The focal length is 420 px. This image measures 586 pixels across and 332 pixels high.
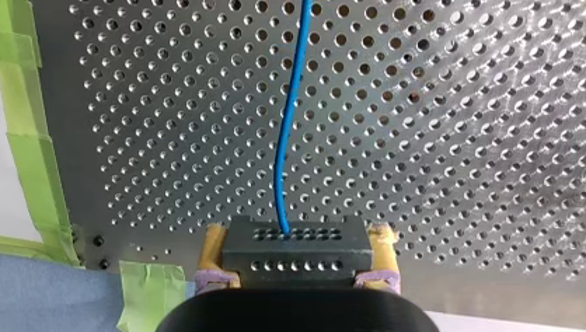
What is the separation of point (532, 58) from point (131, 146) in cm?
33.2

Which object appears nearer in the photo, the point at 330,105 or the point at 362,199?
the point at 330,105

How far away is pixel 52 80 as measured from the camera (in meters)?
0.363

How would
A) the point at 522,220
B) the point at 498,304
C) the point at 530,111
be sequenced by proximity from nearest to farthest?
1. the point at 530,111
2. the point at 522,220
3. the point at 498,304

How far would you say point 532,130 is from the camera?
328 mm

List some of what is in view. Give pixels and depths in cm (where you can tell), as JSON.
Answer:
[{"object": "black connector", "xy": [296, 251], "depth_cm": 11.8}, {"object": "blue cable", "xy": [285, 139]}]

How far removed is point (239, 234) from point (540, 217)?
0.325 m

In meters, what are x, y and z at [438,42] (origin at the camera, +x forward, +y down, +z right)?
(0.309, -0.089, 0.105)

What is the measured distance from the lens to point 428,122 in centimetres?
33.5

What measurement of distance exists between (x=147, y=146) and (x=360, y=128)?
0.190 meters

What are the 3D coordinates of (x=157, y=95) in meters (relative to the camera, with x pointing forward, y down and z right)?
(0.358, -0.059, -0.114)

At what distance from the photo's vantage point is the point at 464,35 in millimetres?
305

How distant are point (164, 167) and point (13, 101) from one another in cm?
14.3

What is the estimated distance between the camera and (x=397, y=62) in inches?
12.56

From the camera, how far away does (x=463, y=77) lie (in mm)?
317

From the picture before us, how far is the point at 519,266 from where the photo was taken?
1.255 feet

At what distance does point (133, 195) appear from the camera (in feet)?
1.330

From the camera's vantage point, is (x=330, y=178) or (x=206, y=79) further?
(x=330, y=178)
